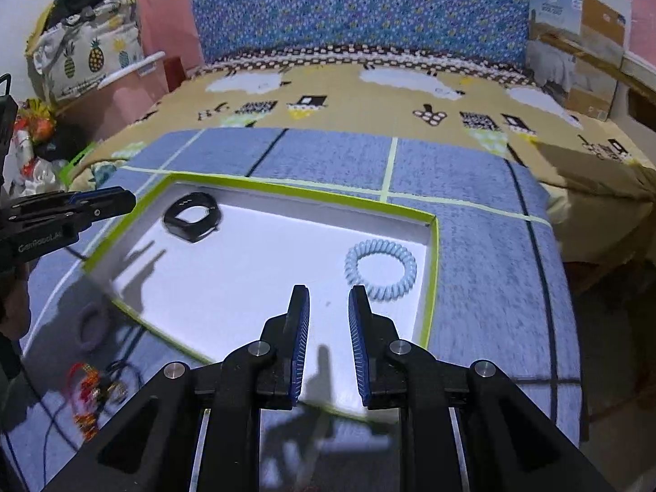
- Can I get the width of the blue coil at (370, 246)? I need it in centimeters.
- I'd put it at 5.5 centimeters.
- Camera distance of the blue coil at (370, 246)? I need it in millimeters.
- About 219 millimeters.
